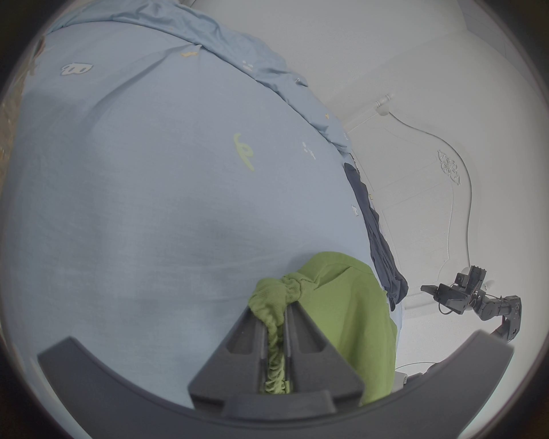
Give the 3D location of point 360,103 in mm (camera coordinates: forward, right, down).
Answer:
(987, 756, -1023)

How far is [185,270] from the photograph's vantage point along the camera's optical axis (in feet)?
0.237

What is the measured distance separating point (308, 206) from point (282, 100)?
36.4cm

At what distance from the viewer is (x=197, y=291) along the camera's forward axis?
7.2cm

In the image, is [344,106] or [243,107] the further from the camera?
[344,106]

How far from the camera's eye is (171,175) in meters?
0.085

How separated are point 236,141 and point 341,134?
0.672m

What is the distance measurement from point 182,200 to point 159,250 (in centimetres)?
3.5

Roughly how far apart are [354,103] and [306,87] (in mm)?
969

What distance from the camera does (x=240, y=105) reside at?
0.182 m

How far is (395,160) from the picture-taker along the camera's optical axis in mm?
741

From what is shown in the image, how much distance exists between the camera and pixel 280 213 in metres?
0.151

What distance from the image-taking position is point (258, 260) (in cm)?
11.0

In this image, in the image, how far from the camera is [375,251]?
41.4cm

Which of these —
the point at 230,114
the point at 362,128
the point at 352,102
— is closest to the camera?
the point at 230,114

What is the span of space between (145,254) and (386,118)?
1.352m

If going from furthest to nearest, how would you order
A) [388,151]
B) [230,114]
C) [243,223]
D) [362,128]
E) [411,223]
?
1. [362,128]
2. [388,151]
3. [411,223]
4. [230,114]
5. [243,223]

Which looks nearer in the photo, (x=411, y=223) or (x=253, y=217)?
(x=253, y=217)

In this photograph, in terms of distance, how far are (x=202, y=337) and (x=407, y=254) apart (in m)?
0.984

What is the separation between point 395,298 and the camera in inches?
15.94

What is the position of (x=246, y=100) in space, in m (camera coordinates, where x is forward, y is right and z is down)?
(0.204, -0.046, -0.200)

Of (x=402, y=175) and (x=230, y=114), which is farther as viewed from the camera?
(x=402, y=175)

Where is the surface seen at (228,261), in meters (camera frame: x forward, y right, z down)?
(0.093, -0.030, 0.027)
